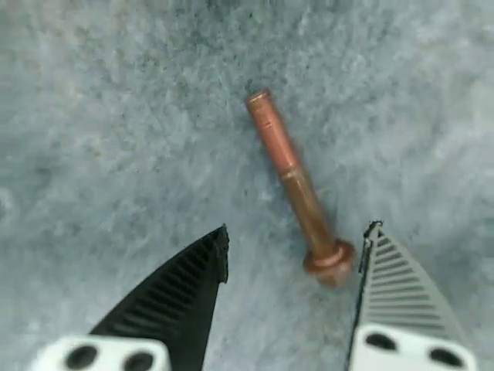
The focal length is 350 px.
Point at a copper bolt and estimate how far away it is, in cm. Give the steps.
Position in the image: (296, 182)
Edge pixels: (246, 103), (341, 280)
Size in pixels = √((341 − 246)² + (280 − 103)²) = 201 px
Actual size ≈ 7.7 cm
Distance = focal length × actual size ÷ size in pixels = 350 × 7.7 ÷ 201 = 13.4 cm
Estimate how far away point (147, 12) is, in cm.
12.1
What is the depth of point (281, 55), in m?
0.122
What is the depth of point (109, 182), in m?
0.141
